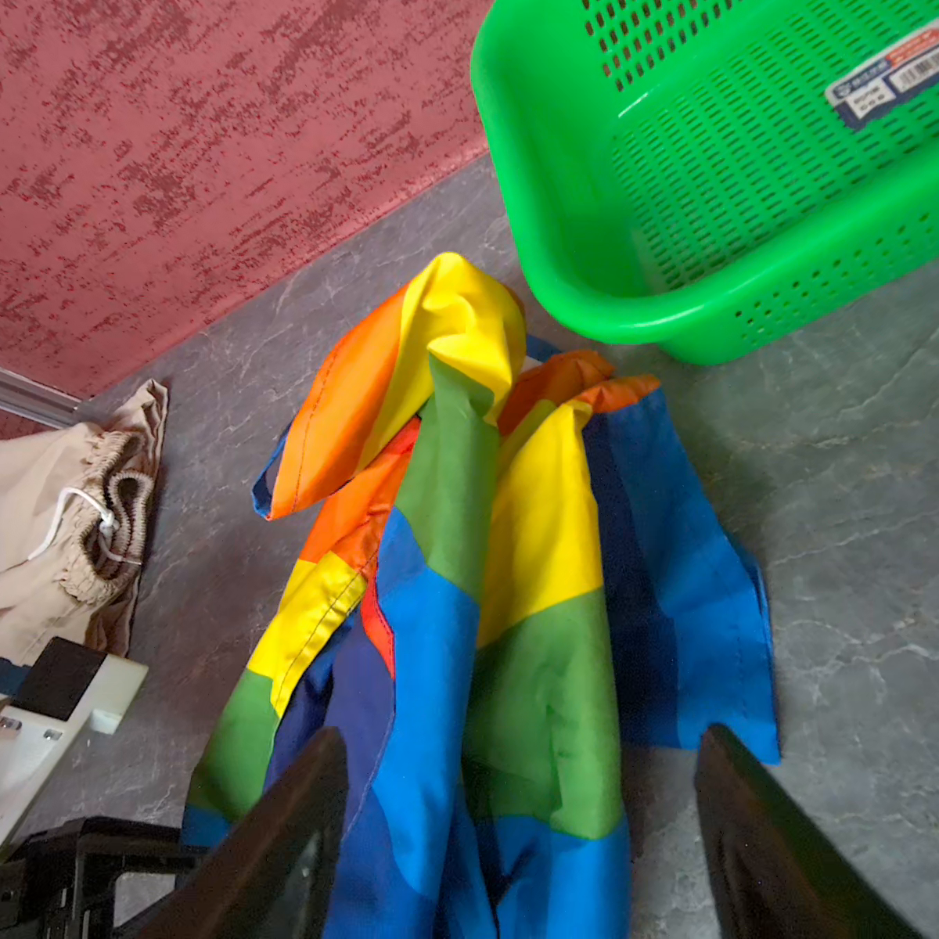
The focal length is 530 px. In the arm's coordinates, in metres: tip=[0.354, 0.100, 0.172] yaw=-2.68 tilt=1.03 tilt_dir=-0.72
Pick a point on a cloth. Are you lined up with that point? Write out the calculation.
Cloth: at (525, 611)
Spot straight below the gripper: (716, 740)
Offset right in the image ≈ -0.039 m
Offset up in the image ≈ 0.040 m
Image right, in the arm's axes = (cos(yaw), sin(yaw)) = (cos(-2.68), sin(-2.68)) = (-0.895, -0.445)
Image up, in the arm's axes = (-sin(yaw), cos(yaw)) = (0.445, -0.895)
Move = offset right * image right + offset up * image up = -0.039 * (-0.895, -0.445) + 0.040 * (0.445, -0.895) = (0.053, -0.018) m
Target = tip + move = (0.354, 0.100) + (0.053, -0.018) = (0.407, 0.082) m
Length of the move = sqrt(0.053^2 + (-0.018)^2) = 0.056 m
Lined up (within 0.02 m)? 0.056 >= 0.02, so no
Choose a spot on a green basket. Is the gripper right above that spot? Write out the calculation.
Green basket: at (707, 213)
Spot straight below the gripper: (716, 740)
Offset right in the image ≈ 0.041 m
Offset up in the image ≈ 0.242 m
Image right, in the arm's axes = (cos(yaw), sin(yaw)) = (cos(-2.68), sin(-2.68)) = (-0.895, -0.445)
Image up, in the arm's axes = (-sin(yaw), cos(yaw)) = (0.445, -0.895)
Move = offset right * image right + offset up * image up = 0.041 * (-0.895, -0.445) + 0.242 * (0.445, -0.895) = (0.071, -0.235) m
Target = tip + move = (0.354, 0.100) + (0.071, -0.235) = (0.425, -0.135) m
Length of the move = sqrt(0.071^2 + (-0.235)^2) = 0.245 m
Lined up (within 0.02 m)? 0.245 >= 0.02, so no
